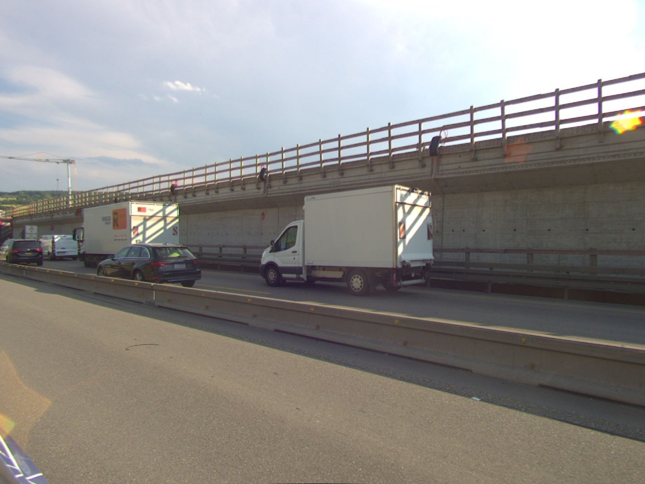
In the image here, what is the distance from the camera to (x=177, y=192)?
28.6 meters

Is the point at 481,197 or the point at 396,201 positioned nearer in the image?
the point at 396,201

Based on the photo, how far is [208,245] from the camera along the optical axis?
27.7 meters

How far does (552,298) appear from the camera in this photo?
35.9ft

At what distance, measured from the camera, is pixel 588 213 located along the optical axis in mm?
13204

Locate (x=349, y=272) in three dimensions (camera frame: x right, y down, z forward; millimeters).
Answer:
(789, 874, 11798)

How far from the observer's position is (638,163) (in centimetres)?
1176

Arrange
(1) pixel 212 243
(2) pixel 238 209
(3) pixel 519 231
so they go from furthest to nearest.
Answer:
(1) pixel 212 243 → (2) pixel 238 209 → (3) pixel 519 231

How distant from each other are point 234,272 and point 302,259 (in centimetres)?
991

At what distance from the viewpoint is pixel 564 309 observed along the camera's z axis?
29.9 ft

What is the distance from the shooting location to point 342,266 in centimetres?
1130

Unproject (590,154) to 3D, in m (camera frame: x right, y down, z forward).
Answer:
(8.15, -2.58, 12.27)

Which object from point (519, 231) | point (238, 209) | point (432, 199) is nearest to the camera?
point (432, 199)

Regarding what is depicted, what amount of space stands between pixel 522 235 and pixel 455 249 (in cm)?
246

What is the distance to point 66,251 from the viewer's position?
30224 millimetres

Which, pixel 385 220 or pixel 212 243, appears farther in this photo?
pixel 212 243

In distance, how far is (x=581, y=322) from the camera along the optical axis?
7.35 metres

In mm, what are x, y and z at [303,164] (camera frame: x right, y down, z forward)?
(-937, -3741, 20077)

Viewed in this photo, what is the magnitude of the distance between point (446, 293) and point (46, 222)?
54.8m

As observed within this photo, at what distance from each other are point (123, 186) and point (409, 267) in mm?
31389

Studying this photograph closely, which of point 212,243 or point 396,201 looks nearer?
point 396,201

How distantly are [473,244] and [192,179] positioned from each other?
18.9m

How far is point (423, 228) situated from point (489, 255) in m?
5.92
